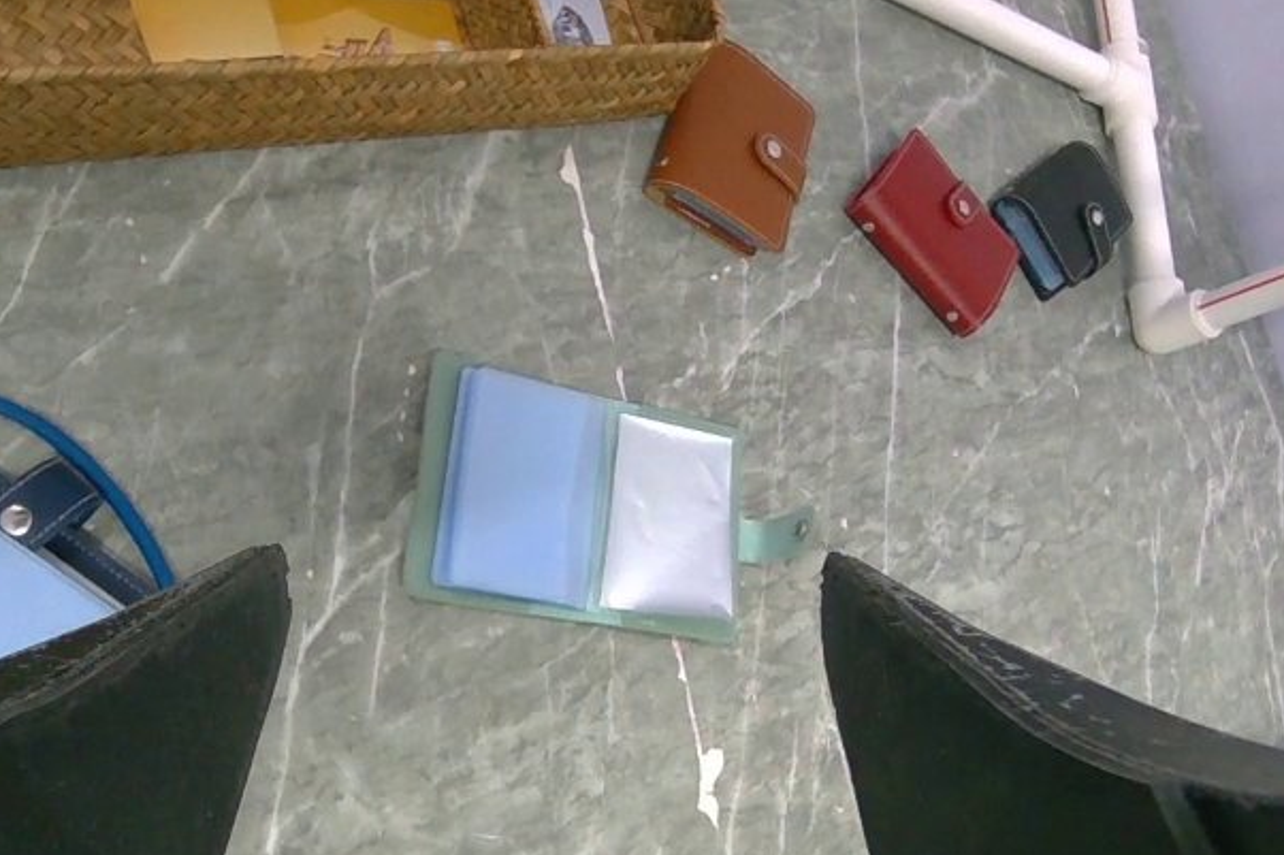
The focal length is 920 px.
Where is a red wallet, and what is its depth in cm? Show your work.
Position in the image: (926, 222)
Opposite edges: (880, 168), (997, 304)
Span in the image = sqrt((997 - 880)^2 + (304 - 168)^2) = 179 px
Real span: about 10.6 cm
Distance from the camera = focal length * real span / span in the image = 920 * 10.6 / 179 = 54.5 cm
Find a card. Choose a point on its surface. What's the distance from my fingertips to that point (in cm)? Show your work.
Where the fingertips would meet: at (550, 570), depth: about 14.9 cm
Card: at (329, 24), depth: about 40.6 cm
Forward = object depth - fingertip depth = 40.6 - 14.9 = 25.7 cm
Right of the fingertips: about -10.9 cm
Down from the fingertips: about -21.2 cm
Distance = sqrt(forward^2 + right^2 + down^2) = sqrt(25.7^2 + (-10.9)^2 + (-21.2)^2) = 35.1 cm
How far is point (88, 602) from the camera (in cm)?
30.4
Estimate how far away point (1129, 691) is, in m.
0.554
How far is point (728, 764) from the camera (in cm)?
41.9
